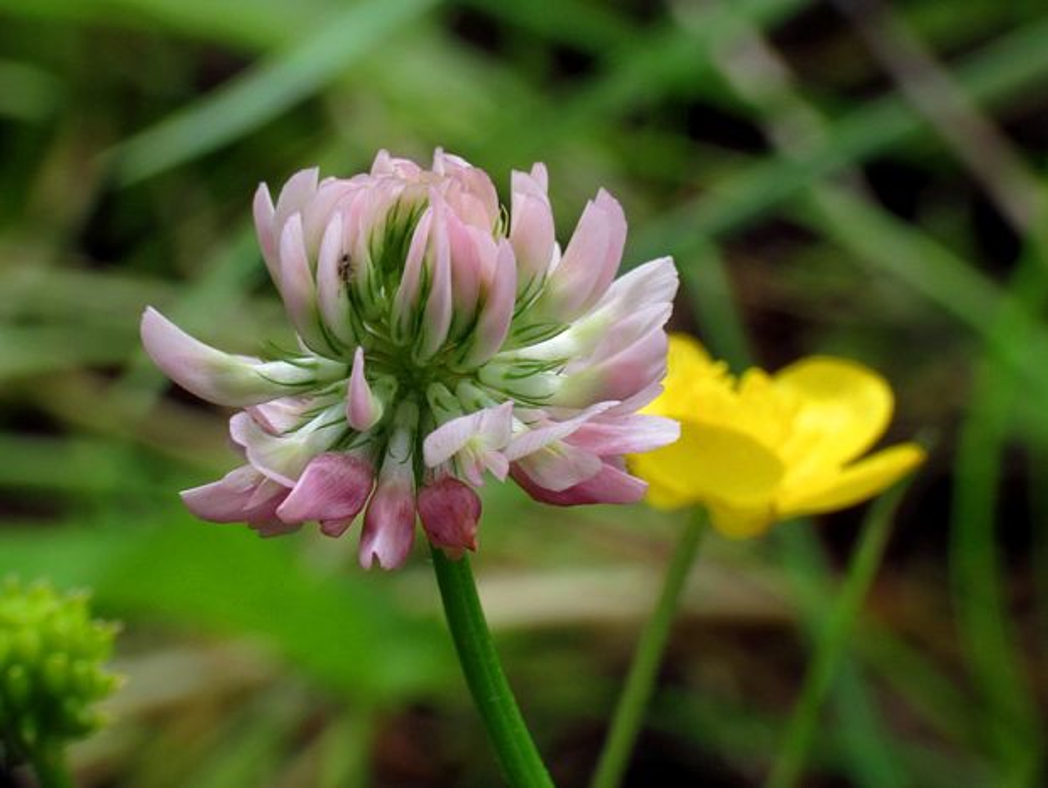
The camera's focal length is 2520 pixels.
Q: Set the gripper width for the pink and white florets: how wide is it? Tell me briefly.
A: The breadth of the pink and white florets is about 2.1 centimetres.
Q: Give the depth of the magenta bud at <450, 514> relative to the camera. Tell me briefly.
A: Measured from the camera, the magenta bud at <450, 514> is 10.4 centimetres away.
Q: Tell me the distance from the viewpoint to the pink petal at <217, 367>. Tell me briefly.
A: Along the camera's viewing axis, the pink petal at <217, 367> is 11.1 centimetres out.
